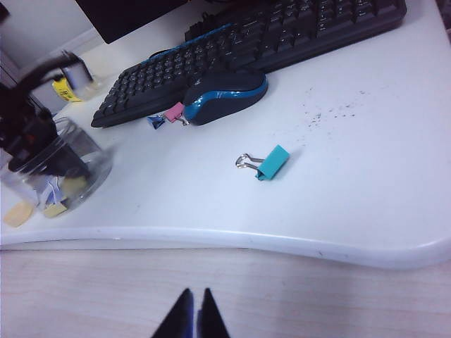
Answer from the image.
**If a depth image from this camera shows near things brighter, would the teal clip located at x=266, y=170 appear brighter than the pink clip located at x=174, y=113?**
yes

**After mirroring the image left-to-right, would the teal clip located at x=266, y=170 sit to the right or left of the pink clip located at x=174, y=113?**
left

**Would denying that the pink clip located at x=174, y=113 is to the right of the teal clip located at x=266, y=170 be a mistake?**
no

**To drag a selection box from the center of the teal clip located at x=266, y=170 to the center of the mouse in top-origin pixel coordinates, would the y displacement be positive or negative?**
negative

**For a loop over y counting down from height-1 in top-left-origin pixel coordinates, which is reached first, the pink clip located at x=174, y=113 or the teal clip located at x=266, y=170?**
the teal clip

